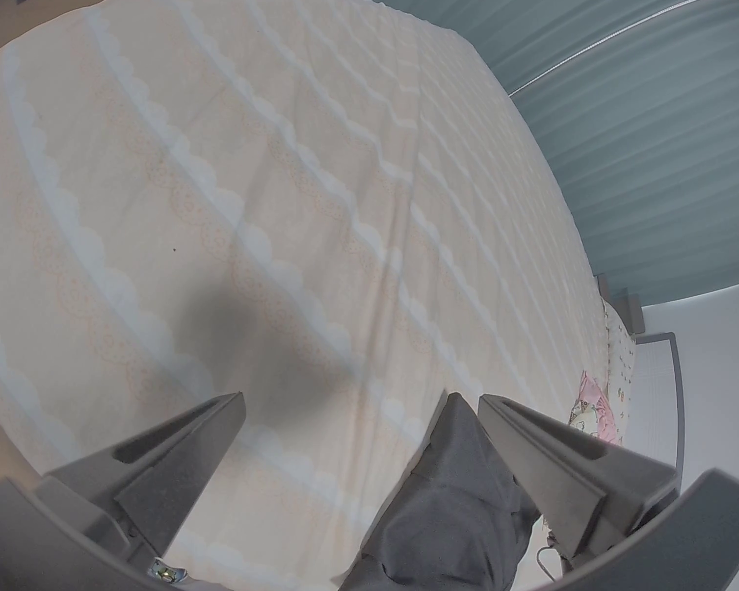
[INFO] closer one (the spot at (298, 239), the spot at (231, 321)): spot at (231, 321)
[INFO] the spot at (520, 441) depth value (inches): 3
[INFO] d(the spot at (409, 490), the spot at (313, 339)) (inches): 5
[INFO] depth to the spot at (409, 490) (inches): 6
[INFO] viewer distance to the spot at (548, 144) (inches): 42
